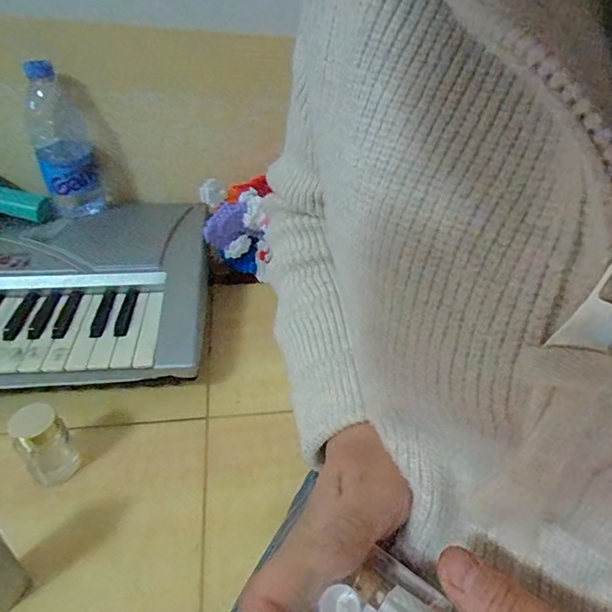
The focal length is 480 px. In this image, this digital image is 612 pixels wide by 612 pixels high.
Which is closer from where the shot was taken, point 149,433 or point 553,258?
point 553,258

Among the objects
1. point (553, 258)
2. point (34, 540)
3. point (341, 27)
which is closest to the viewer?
point (553, 258)

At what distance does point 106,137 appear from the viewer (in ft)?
2.248

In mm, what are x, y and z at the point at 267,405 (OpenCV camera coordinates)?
(-44, 115, 556)

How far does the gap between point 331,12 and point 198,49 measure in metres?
0.387

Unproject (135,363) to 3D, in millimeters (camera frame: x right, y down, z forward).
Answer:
(-185, 63, 523)

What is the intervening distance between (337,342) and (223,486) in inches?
10.46

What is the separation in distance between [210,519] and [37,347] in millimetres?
266

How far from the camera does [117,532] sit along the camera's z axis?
1.424 feet

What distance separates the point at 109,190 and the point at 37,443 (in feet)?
1.343

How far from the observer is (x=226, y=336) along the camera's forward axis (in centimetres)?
64.2

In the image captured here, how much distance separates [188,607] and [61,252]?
1.585 feet

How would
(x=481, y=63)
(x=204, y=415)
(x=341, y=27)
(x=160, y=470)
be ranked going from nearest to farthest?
(x=481, y=63) → (x=341, y=27) → (x=160, y=470) → (x=204, y=415)

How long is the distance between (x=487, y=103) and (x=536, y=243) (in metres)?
0.047

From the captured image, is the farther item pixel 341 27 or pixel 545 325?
pixel 341 27

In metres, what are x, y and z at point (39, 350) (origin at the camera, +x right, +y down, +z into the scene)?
(-0.289, 0.048, 0.522)

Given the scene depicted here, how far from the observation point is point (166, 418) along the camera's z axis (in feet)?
1.768

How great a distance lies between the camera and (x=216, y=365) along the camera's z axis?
60.3cm

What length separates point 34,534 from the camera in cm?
43.2

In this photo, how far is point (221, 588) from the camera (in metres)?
0.413

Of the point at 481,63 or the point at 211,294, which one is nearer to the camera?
the point at 481,63

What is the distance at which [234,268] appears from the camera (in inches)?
27.51

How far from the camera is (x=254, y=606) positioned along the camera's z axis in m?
0.193
